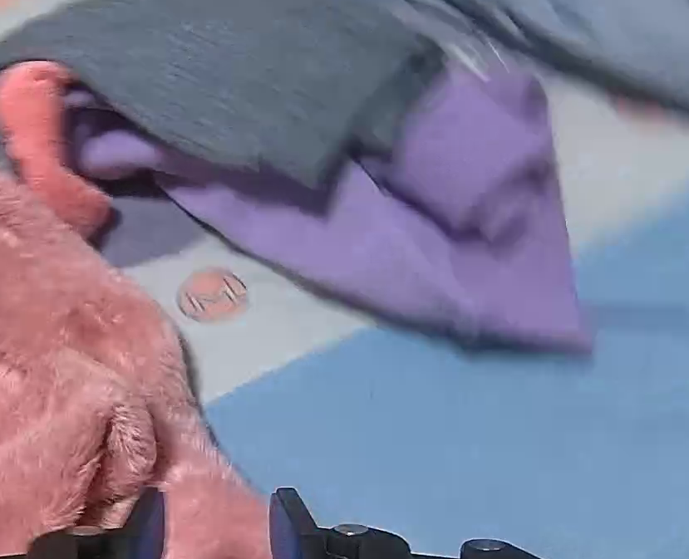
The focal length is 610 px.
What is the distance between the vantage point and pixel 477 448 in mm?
270

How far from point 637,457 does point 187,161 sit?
0.282 m

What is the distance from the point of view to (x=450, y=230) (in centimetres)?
31.4

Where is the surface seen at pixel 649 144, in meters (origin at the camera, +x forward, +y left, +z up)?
(0.353, -0.195, 0.089)

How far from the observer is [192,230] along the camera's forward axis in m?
0.356

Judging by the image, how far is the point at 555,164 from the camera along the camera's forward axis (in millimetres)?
343

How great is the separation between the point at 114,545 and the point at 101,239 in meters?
0.309

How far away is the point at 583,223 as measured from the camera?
32.7 centimetres

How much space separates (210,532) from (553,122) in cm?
30.8

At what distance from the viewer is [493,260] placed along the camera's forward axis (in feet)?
1.002

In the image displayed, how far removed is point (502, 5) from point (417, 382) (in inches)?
11.57

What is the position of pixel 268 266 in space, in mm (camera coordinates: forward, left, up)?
(336, 41, 7)

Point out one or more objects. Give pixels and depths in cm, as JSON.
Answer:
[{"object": "purple cloth", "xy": [469, 213], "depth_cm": 30.9}, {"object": "grey knit", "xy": [220, 72], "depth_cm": 33.5}]

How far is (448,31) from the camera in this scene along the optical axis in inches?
17.83

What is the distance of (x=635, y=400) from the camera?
273mm
